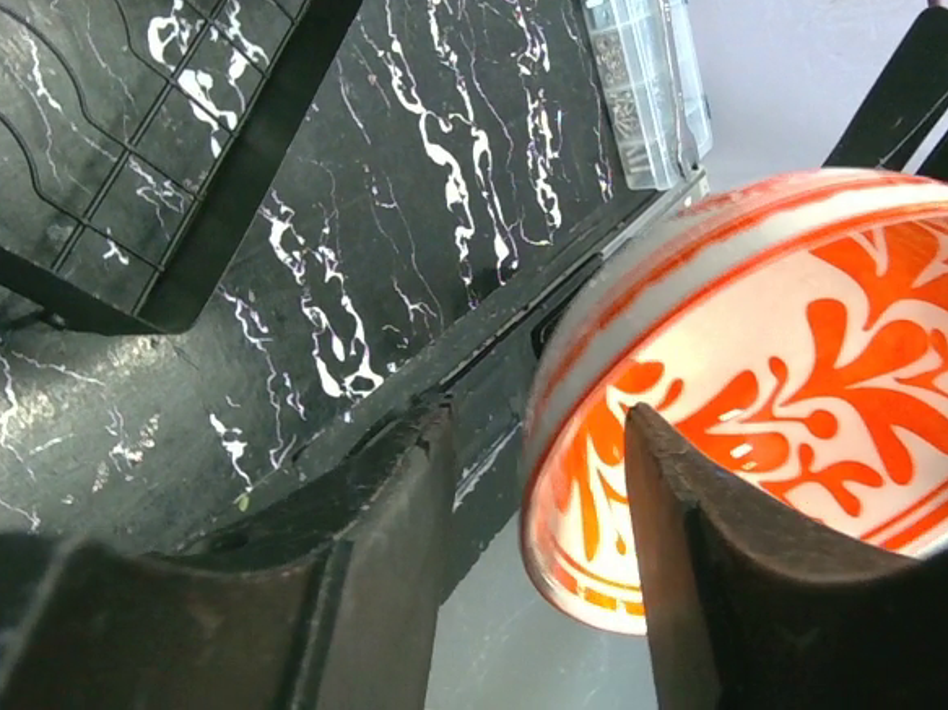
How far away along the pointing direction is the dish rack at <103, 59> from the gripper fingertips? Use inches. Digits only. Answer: 8
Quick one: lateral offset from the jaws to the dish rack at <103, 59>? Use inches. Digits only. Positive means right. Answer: -7
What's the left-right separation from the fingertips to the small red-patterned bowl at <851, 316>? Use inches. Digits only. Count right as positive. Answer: 3
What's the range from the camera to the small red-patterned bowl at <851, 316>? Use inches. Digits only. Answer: 6
